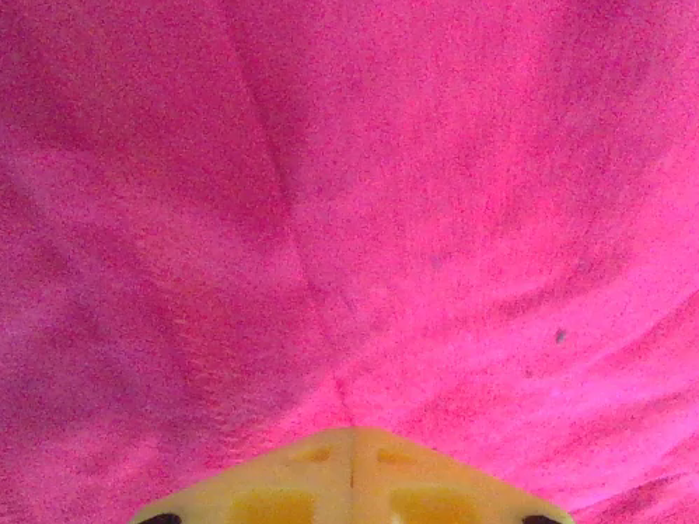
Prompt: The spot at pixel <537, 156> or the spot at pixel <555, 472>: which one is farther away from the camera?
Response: The spot at pixel <555, 472>

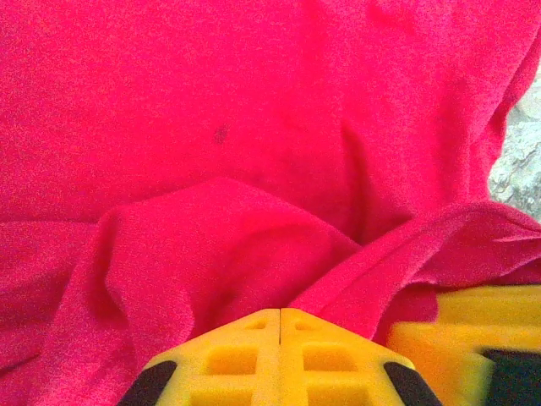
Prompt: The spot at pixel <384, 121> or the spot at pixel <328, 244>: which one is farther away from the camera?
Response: The spot at pixel <384, 121>

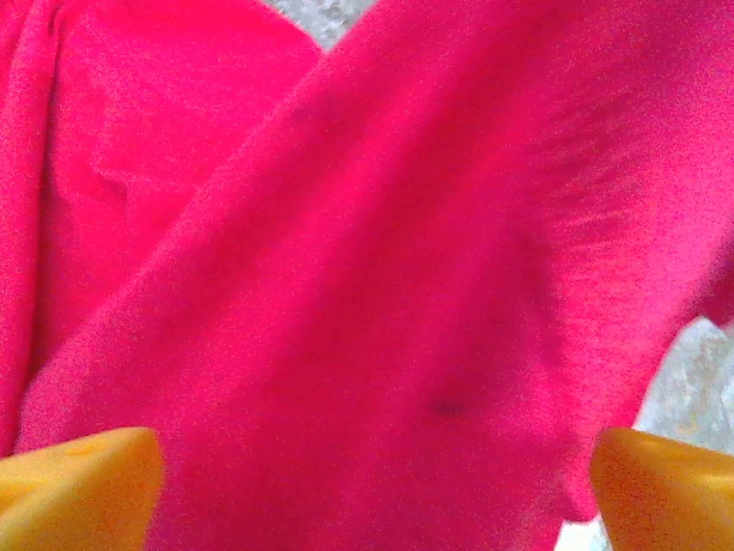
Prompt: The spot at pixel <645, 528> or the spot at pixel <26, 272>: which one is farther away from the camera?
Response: The spot at pixel <26, 272>

